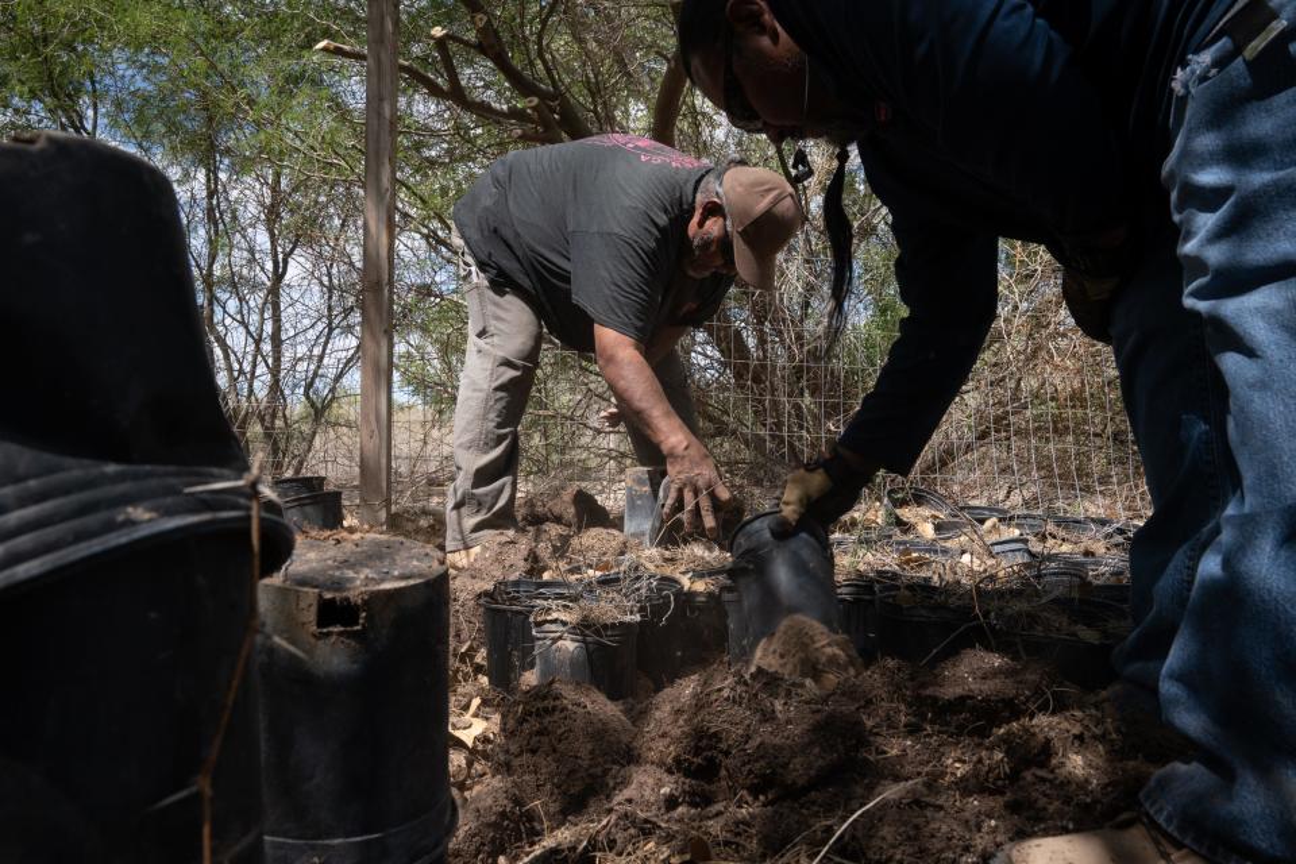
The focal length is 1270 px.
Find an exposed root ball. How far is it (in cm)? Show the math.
Pixel: (807, 654)
Endpoints: (759, 644), (863, 664)
Span in pixels = sqrt((863 - 759)^2 + (664 - 644)^2) = 106 px
True span ≈ 13.5 cm
Depth = focal length * true span / span in pixels = 1270 * 13.5 / 106 = 161.7 cm
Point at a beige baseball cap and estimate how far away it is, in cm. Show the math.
Pixel: (760, 220)
Endpoints: (758, 168), (763, 288)
Span in pixels = sqrt((763 - 758)^2 + (288 - 168)^2) = 120 px
True span ≈ 22.9 cm
Depth = focal length * true span / span in pixels = 1270 * 22.9 / 120 = 242.4 cm
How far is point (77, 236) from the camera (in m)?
0.878
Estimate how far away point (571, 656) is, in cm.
194.2
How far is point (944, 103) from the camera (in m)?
1.200
